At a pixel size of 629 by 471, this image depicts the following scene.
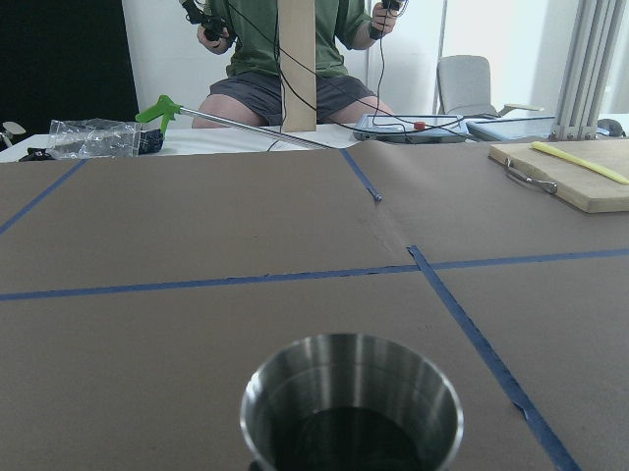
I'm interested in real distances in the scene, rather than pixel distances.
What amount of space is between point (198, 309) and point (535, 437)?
0.230 meters

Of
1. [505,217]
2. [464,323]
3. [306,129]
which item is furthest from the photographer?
[306,129]

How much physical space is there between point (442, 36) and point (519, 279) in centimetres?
259.7

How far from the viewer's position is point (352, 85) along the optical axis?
1.609 meters

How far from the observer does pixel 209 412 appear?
0.817 ft

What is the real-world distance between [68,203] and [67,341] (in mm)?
287

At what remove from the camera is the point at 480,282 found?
0.367m

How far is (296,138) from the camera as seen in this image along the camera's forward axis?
1071 millimetres

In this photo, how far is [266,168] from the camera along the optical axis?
66.0cm

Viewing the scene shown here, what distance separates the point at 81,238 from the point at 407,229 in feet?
1.067

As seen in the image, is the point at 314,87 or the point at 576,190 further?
the point at 314,87

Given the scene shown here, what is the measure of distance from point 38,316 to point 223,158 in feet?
1.368

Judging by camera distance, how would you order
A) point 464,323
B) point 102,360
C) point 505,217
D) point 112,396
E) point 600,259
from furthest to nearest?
point 505,217, point 600,259, point 464,323, point 102,360, point 112,396

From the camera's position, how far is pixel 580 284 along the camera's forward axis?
363 mm

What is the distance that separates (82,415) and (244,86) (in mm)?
1428

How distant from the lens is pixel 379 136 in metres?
1.203

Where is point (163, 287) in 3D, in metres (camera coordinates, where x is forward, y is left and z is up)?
(0.366, 0.121, -0.040)

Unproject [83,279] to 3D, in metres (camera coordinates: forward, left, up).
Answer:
(0.381, 0.193, -0.034)

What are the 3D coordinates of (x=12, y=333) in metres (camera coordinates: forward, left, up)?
(0.316, 0.210, -0.066)

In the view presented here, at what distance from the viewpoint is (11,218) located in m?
0.501

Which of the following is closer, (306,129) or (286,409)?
(286,409)

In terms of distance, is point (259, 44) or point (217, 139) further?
point (259, 44)

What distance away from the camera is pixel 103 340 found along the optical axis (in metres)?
0.308
